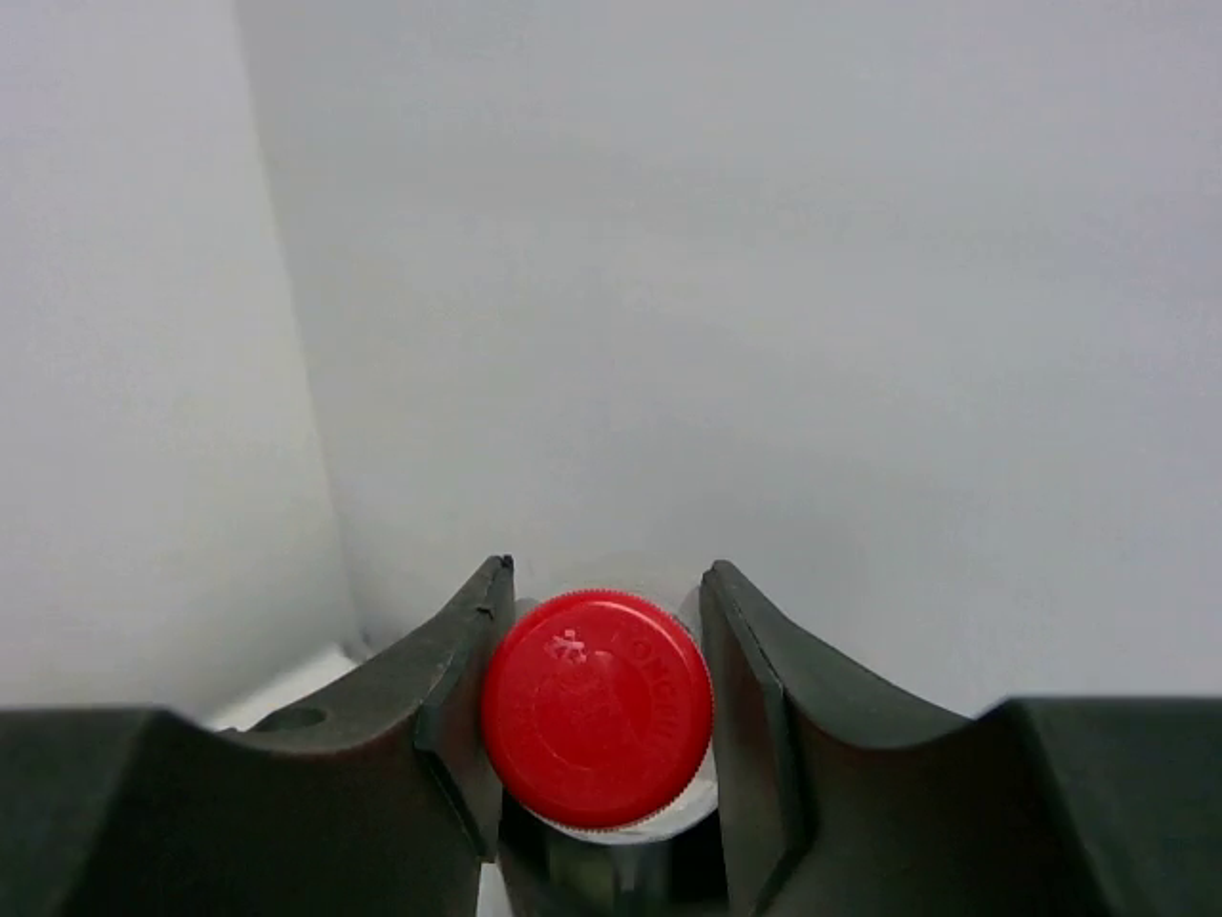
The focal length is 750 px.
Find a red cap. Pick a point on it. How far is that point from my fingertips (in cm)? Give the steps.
Where the fingertips would meet: at (610, 577), depth ≈ 14.9 cm
Red cap: at (596, 715), depth ≈ 10.5 cm
Ahead = object depth - fingertip depth = 10.5 - 14.9 = -4.4 cm
Right of the fingertips ≈ -0.1 cm
Down from the fingertips ≈ 1.3 cm
Total distance = √(ahead² + right² + down²) = √((-4.4)² + (-0.1)² + 1.3²) = 4.6 cm
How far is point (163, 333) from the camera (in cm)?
78.7
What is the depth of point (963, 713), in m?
0.486
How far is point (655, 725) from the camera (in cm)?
10.4
